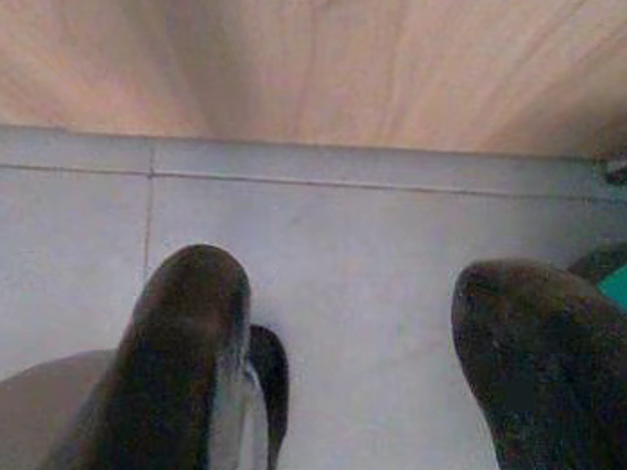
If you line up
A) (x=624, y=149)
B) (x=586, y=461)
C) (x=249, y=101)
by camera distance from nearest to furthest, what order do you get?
(x=586, y=461), (x=249, y=101), (x=624, y=149)

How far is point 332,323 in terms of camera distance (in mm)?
645

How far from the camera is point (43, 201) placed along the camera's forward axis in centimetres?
64.5

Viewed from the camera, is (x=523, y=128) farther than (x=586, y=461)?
Yes

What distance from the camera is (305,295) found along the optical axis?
0.646 meters

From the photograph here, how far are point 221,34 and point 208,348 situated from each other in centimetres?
31.8

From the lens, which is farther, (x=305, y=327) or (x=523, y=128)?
(x=305, y=327)

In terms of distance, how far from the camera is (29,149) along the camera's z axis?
2.121ft

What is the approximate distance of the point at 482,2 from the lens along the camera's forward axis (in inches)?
12.35

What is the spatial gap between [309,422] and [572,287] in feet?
1.918

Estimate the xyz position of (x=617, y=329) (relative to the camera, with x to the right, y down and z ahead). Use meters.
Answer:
(0.030, 0.009, 0.073)

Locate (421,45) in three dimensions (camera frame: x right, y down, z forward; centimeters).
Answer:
(5.4, -9.6, 37.1)

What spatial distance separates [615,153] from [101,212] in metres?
0.438

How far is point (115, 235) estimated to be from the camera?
2.116 feet

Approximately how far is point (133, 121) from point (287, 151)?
146 millimetres

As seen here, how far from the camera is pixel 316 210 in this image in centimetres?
64.8

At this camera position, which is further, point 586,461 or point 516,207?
point 516,207

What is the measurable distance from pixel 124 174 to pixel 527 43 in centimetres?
40.0

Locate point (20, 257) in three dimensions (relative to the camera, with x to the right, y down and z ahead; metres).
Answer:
(-0.267, 0.020, 0.642)

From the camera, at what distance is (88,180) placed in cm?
64.6

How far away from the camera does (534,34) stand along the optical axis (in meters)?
0.347

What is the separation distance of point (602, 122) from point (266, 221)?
290 millimetres

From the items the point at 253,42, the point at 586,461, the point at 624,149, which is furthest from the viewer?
the point at 624,149
